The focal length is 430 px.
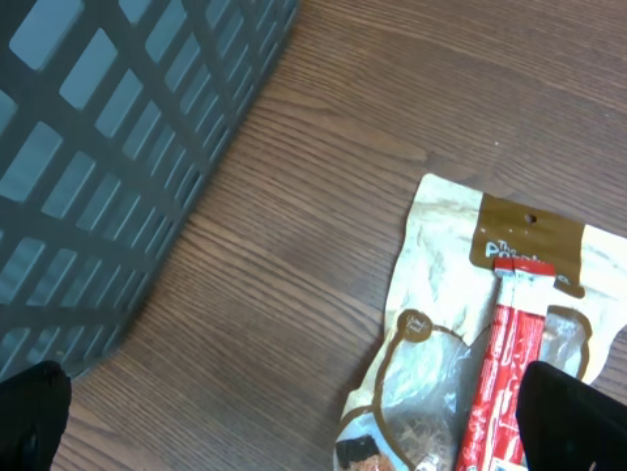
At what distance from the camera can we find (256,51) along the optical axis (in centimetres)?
26.3

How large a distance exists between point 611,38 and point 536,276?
21.0 centimetres

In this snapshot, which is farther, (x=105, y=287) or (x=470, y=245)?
(x=470, y=245)

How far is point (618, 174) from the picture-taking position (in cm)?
31.1

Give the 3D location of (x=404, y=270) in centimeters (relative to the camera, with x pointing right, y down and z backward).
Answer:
(6.2, 2.4, -29.9)

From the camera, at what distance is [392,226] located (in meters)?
0.309

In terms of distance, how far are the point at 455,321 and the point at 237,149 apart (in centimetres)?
20.0

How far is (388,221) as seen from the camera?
12.21 inches

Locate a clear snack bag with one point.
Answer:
[438, 366]

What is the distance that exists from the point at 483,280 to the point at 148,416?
0.807 feet

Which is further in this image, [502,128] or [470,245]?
[502,128]

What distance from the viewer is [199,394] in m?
0.289

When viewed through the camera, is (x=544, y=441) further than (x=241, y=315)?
No

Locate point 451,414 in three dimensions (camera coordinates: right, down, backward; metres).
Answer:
(0.082, 0.107, -0.259)

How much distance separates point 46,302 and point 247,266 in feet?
0.502

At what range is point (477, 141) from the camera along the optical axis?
32.1 centimetres

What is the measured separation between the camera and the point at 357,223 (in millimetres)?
311

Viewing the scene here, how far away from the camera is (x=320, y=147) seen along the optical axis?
0.325 metres

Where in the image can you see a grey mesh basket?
(38,172)
